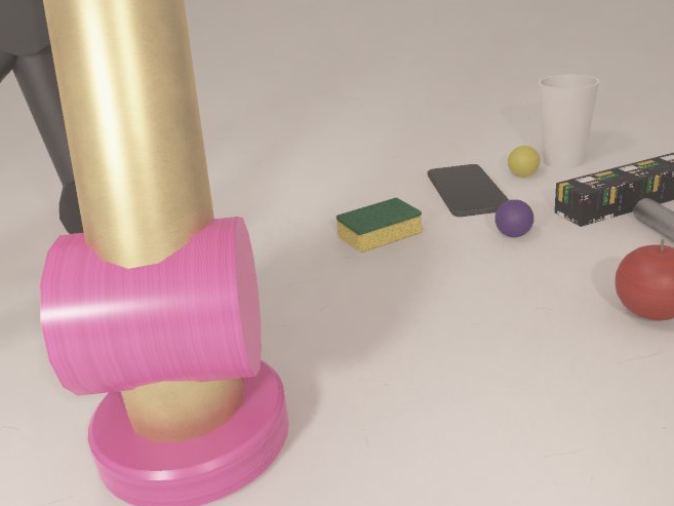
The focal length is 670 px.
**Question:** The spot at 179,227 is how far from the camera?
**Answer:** 0.415 meters.

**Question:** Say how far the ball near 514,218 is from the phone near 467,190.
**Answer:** 0.148 meters.

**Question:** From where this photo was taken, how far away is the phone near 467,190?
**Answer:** 0.870 meters.

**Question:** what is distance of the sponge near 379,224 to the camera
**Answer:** 0.755 meters.

